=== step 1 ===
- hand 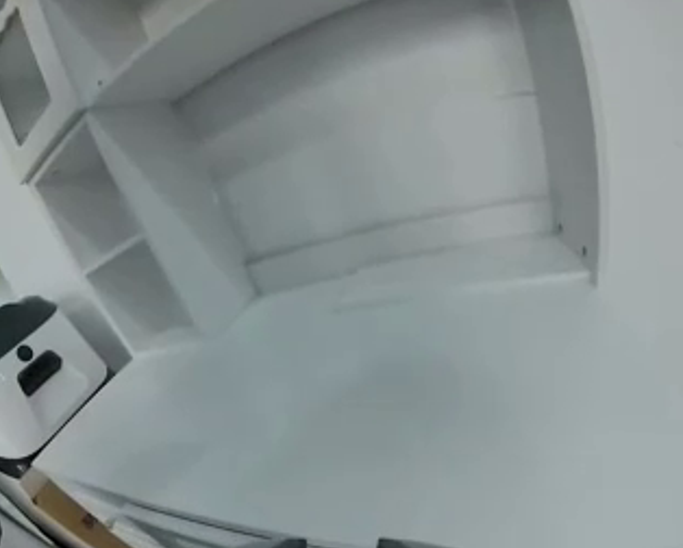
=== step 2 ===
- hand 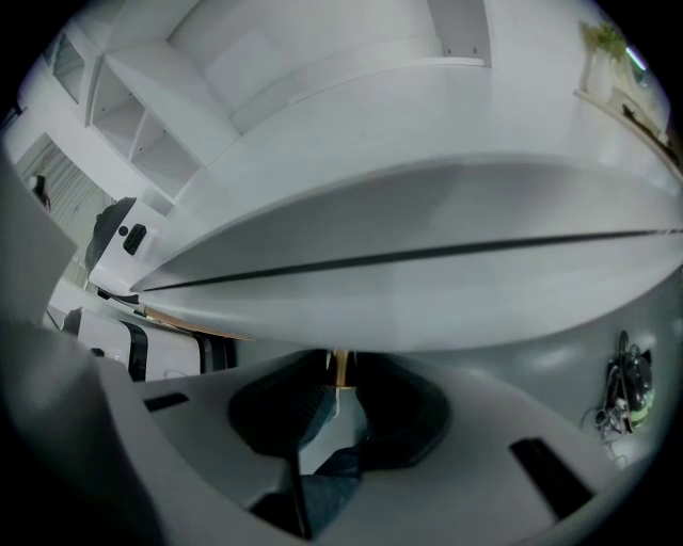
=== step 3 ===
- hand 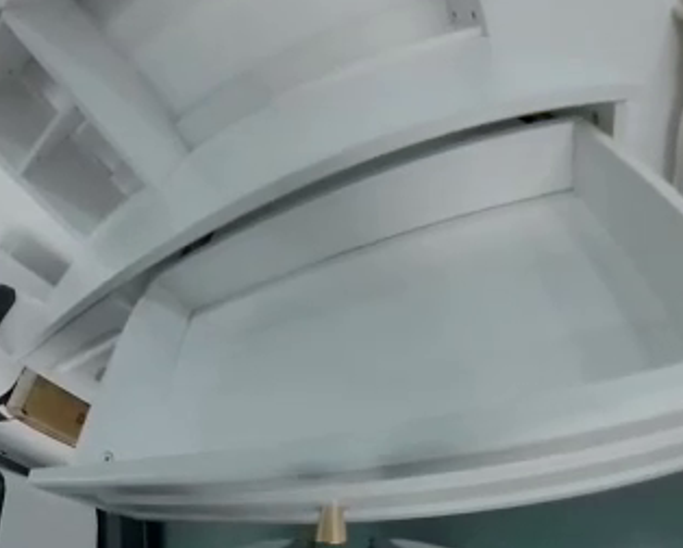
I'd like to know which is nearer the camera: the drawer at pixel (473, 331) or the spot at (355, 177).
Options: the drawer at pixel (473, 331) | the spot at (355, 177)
the drawer at pixel (473, 331)
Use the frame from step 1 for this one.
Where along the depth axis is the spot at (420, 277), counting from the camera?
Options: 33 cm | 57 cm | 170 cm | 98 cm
57 cm
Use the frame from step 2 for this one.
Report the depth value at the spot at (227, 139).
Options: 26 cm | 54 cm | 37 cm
37 cm
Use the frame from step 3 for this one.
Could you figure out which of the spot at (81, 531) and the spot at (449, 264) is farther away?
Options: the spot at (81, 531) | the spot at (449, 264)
the spot at (81, 531)
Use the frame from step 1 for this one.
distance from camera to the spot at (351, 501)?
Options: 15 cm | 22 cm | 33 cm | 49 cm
22 cm
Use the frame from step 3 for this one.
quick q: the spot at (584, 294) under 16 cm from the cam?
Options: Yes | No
No
